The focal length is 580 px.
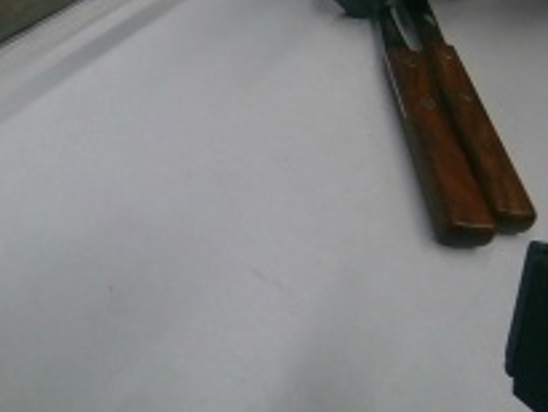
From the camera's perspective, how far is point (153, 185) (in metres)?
0.181

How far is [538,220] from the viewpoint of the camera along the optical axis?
211 millimetres

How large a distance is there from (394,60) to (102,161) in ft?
0.417

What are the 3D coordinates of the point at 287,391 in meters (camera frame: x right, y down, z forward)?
(0.003, 0.046, 0.145)

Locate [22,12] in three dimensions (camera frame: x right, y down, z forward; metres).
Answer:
(-0.096, -0.075, 0.210)

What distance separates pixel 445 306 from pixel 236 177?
0.074 m

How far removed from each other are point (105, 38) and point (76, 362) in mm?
143

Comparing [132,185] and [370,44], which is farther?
[370,44]

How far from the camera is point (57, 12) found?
23.4 cm

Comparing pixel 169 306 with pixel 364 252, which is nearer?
pixel 169 306

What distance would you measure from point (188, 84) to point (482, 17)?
16.5 cm

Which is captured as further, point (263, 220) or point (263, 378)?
point (263, 220)

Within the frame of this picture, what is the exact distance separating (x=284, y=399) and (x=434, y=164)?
9.9cm

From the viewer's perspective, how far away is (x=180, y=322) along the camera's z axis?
151 mm

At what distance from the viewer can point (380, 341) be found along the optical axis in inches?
6.40

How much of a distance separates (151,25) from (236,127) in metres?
0.070

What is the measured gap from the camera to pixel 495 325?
0.576 ft

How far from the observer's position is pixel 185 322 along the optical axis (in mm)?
151

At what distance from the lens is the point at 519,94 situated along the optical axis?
0.867 ft

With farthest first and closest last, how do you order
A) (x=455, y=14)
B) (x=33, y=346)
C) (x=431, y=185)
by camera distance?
(x=455, y=14)
(x=431, y=185)
(x=33, y=346)

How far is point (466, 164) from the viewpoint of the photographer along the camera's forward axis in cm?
20.8

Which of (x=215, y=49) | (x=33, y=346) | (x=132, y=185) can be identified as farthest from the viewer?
(x=215, y=49)

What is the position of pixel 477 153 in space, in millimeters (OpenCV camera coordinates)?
(67, -17, 211)
